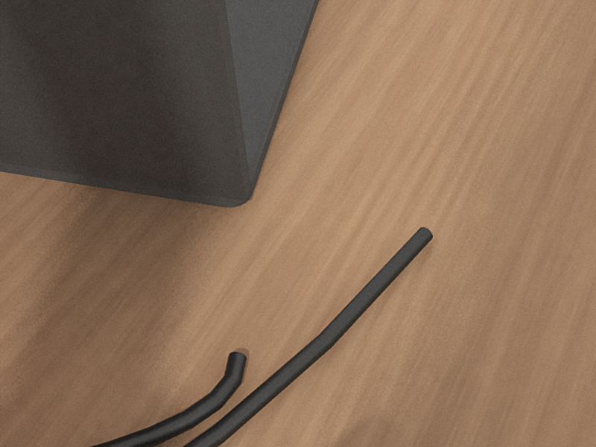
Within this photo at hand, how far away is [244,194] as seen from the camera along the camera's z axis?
0.374m

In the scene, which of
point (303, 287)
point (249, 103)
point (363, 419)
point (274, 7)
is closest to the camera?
point (363, 419)

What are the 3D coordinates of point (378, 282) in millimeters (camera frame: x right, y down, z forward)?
(29, 22, 352)

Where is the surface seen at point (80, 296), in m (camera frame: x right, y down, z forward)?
(-0.079, 0.026, 0.354)

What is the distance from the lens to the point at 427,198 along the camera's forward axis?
39.2 centimetres

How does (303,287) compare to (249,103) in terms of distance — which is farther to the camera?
(249,103)

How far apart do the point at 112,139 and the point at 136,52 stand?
0.057 metres

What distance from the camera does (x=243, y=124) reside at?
15.89 inches

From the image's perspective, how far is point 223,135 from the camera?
1.119 feet

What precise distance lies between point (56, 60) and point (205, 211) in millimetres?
91

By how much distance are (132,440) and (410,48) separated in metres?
0.244

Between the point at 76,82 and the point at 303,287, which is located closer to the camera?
the point at 76,82

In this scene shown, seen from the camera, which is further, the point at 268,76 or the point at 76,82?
the point at 268,76

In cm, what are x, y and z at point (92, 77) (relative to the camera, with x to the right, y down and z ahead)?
(-6.9, -4.9, 32.7)

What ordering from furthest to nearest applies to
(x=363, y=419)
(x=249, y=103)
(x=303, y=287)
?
(x=249, y=103) → (x=303, y=287) → (x=363, y=419)

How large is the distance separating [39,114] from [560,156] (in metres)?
0.214

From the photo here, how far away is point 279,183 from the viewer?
0.397m

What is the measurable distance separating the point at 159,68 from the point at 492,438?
0.532 ft

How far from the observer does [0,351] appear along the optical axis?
336 millimetres

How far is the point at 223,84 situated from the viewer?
316mm

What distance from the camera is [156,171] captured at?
1.222 ft

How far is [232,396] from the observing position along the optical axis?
32.4 centimetres

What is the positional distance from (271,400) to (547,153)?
172mm
